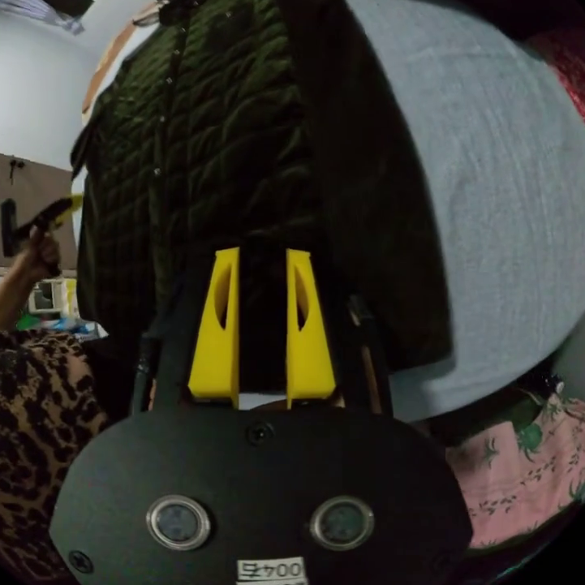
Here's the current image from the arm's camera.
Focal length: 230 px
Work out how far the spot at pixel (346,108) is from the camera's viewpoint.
About 153 mm.
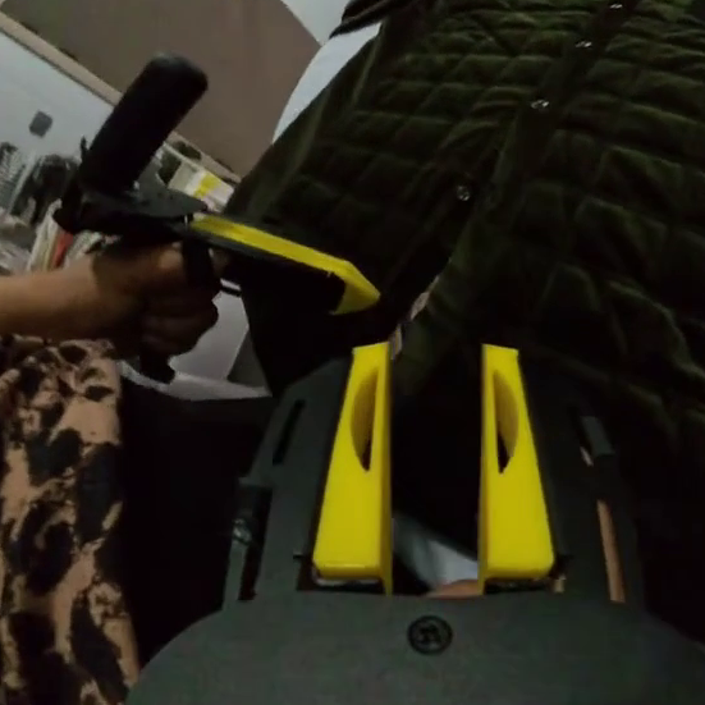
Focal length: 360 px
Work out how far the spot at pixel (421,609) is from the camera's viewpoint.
About 46 mm.
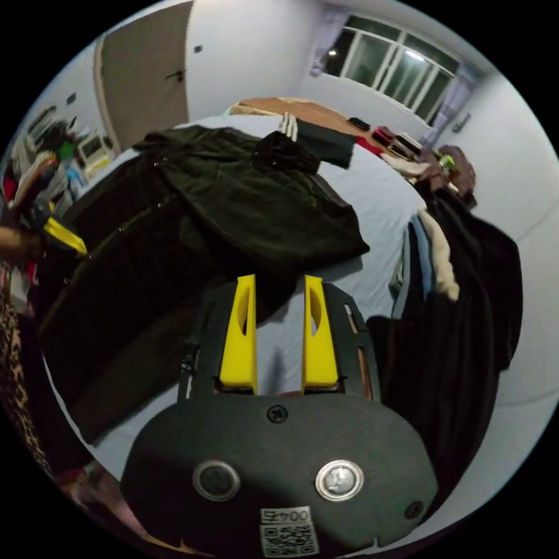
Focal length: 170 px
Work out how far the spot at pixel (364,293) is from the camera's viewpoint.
About 285 mm.
